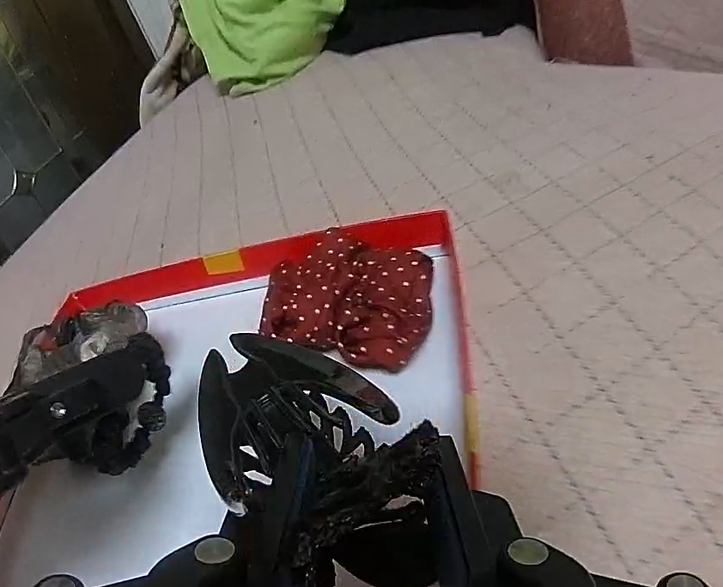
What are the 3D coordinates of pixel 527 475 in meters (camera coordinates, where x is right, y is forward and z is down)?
(0.064, 0.188, 0.070)

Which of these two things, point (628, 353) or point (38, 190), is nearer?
point (628, 353)

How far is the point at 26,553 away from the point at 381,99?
1.506 feet

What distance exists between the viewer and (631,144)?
0.331 m

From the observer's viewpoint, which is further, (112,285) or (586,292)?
(112,285)

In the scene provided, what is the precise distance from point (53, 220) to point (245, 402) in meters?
0.571

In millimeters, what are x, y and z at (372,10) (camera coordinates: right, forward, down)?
(13, 579, -345)

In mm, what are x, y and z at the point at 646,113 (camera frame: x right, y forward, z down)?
(225, 359, -145)

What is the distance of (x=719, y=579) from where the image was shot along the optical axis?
131 millimetres

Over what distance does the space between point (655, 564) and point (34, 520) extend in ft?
0.950

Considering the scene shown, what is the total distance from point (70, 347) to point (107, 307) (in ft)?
0.095

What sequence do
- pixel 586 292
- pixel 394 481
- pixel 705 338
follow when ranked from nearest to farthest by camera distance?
pixel 394 481, pixel 705 338, pixel 586 292

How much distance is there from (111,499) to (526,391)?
0.660 feet

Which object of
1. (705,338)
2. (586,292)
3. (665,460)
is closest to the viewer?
(665,460)

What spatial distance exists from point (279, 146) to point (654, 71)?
1.208 feet

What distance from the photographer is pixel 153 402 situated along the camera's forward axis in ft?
0.697

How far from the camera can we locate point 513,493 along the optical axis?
18.5 centimetres

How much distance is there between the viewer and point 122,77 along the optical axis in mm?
993

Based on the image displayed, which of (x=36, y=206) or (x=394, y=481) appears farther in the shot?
(x=36, y=206)

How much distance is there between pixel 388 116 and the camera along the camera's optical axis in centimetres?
45.5

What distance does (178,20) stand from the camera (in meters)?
0.699

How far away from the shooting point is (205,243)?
0.388 metres

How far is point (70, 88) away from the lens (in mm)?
900
